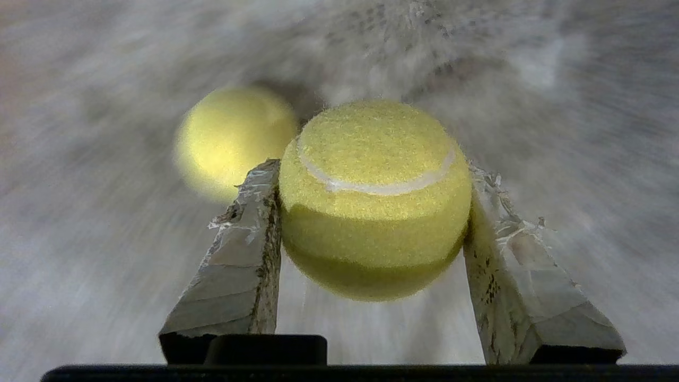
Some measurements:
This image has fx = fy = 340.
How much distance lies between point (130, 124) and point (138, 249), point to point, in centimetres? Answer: 11.6 cm or so.
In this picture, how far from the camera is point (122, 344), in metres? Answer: The camera is 0.363 m from point (122, 344).
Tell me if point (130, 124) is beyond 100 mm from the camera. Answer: Yes.
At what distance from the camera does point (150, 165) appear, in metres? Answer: About 0.282 m from the camera.
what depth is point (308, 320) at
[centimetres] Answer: Looks like 32.8 cm.
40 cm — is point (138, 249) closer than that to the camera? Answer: Yes.
